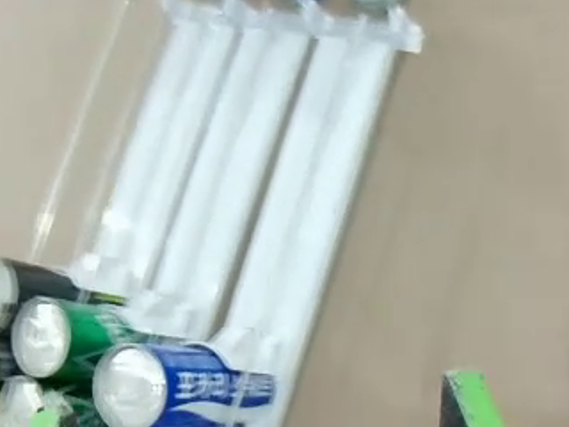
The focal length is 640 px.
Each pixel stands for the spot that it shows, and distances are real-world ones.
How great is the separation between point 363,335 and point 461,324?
0.070m

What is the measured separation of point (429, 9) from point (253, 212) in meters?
0.209

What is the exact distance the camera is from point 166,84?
57.1 cm

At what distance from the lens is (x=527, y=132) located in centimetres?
42.4

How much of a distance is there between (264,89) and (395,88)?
0.109 meters

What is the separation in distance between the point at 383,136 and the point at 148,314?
234 millimetres

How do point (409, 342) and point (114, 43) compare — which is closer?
point (409, 342)

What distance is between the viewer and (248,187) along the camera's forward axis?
1.659 ft

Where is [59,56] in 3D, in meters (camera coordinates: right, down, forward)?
(-0.245, -0.171, 0.665)

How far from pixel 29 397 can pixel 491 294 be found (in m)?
0.313

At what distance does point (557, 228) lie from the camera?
0.401 m

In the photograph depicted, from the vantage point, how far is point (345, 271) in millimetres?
463

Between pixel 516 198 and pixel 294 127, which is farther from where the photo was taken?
pixel 294 127

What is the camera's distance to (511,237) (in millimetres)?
414

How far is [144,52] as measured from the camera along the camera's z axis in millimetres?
604

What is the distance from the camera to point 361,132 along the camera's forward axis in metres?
0.471

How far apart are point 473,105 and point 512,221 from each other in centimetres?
8.9

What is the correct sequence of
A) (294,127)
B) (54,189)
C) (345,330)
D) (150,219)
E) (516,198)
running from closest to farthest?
(516,198) → (345,330) → (294,127) → (150,219) → (54,189)

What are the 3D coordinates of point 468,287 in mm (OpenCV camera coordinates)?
(123, 49, 420)

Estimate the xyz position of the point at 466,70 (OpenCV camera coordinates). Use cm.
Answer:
(13.2, -10.5, 45.4)

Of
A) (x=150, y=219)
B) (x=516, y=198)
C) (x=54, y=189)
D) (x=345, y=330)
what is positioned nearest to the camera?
(x=516, y=198)

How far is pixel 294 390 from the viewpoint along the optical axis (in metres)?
0.462

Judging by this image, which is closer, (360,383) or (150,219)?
(360,383)
